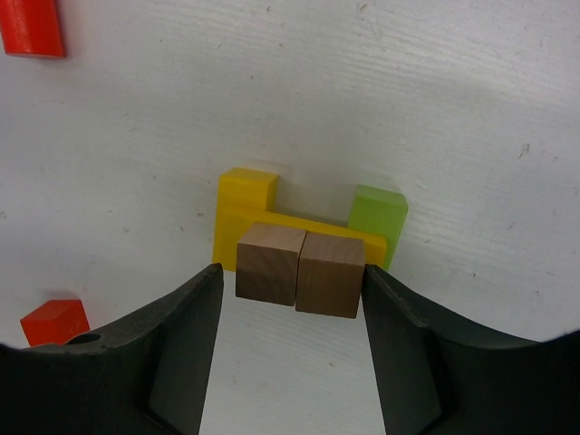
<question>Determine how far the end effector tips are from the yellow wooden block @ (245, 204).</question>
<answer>4.1 centimetres.</answer>
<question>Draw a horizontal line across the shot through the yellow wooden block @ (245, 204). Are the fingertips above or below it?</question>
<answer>Below.</answer>
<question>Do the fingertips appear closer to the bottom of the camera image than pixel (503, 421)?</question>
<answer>No.</answer>
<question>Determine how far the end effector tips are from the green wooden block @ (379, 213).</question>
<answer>4.6 centimetres.</answer>
